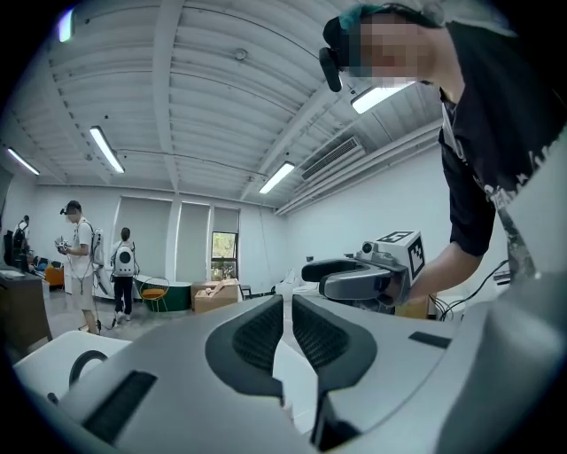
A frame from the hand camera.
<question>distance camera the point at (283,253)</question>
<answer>Close to 14.5 feet.</answer>
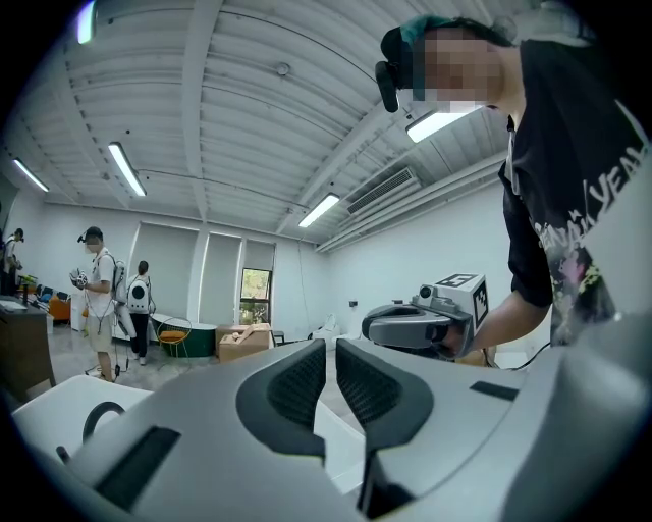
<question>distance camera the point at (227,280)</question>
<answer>Close to 10.7 feet.</answer>
